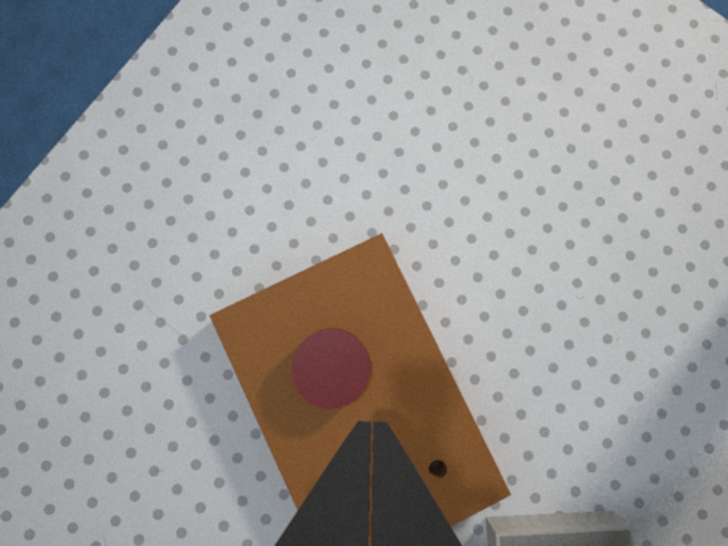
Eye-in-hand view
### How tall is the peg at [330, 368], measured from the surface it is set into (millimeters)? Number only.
14

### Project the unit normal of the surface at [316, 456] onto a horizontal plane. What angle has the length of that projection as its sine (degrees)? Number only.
0

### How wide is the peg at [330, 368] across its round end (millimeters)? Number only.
44

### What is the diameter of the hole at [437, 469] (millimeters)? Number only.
11

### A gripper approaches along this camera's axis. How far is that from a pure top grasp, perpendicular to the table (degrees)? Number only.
5

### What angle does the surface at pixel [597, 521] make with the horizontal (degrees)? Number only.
90

